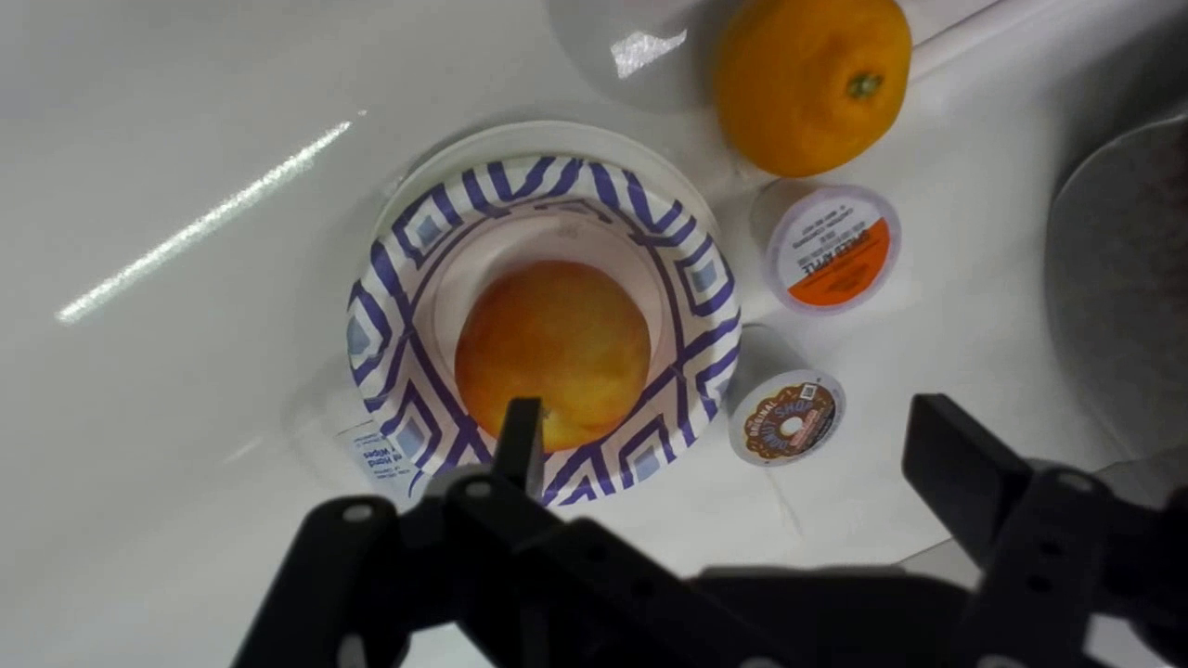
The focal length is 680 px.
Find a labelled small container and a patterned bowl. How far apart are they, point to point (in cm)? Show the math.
Labelled small container: pixel (831, 247), depth ~ 24.5 cm
Patterned bowl: pixel (434, 256), depth ~ 26.3 cm
Offset across the image ~ 14.7 cm
Depth offset = 26.3 - 24.5 = 1.8 cm
Total distance = sqrt(offset across the image**2 + depth offset**2) = sqrt(14.7**2 + 1.8**2) = 14.8 cm
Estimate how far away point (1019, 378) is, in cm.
33.9
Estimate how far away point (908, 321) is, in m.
0.315
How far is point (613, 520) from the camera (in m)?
0.361
